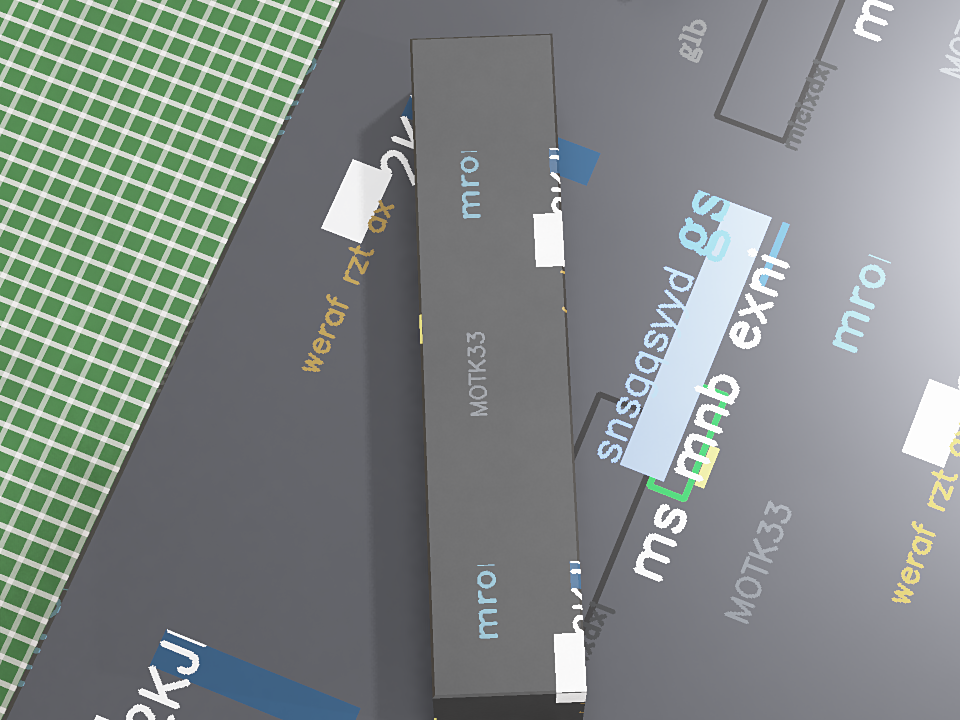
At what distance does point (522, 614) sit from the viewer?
2.965 feet

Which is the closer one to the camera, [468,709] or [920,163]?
[468,709]

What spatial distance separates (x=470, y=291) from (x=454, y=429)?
45mm

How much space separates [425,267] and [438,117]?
0.168ft

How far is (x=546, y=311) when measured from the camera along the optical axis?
935 millimetres

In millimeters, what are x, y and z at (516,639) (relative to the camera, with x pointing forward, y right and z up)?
(901, 11, -84)

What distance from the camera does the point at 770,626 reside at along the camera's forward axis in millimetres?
944

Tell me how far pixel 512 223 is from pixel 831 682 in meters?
0.17

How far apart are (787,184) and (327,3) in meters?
0.91

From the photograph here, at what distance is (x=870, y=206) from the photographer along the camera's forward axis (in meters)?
0.99

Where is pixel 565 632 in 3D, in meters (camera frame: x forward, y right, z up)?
(0.902, 0.026, -0.082)

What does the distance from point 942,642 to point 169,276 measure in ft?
3.07

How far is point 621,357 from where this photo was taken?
97.4 centimetres

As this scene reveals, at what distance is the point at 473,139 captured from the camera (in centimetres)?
95.5

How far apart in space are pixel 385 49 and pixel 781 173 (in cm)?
13.9

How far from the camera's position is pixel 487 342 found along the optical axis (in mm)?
932

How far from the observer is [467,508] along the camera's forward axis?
3.001 ft

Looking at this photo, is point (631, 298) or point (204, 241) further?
point (204, 241)

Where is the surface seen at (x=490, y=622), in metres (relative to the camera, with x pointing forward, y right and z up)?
(0.903, 0.003, -0.079)

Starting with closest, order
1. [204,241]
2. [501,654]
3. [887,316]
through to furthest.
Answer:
[501,654] → [887,316] → [204,241]

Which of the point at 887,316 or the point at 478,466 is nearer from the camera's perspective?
the point at 478,466

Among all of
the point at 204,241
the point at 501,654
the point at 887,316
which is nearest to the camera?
the point at 501,654

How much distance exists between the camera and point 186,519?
0.96 metres
